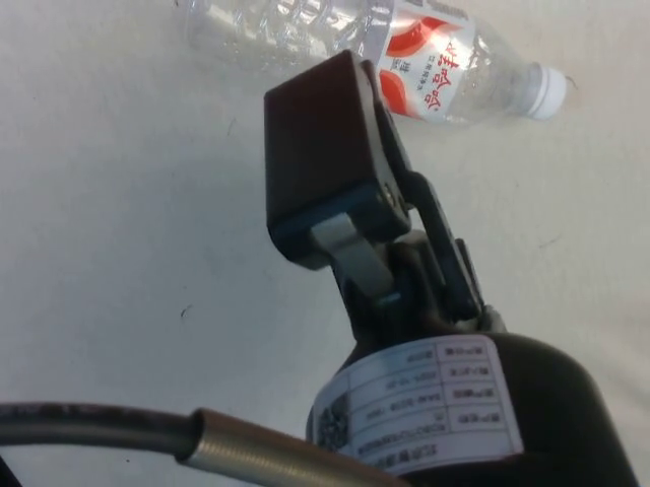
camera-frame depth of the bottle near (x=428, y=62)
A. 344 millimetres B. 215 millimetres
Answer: A.
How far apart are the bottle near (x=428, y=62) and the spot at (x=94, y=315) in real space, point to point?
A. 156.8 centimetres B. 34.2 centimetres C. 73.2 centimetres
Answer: B.
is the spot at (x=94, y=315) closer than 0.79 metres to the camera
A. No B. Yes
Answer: B.
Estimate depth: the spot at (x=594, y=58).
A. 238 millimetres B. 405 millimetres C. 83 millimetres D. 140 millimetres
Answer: B.
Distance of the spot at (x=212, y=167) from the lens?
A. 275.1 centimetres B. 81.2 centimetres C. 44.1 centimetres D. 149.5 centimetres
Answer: C.
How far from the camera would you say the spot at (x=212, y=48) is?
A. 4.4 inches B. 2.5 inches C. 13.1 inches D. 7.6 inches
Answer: C.
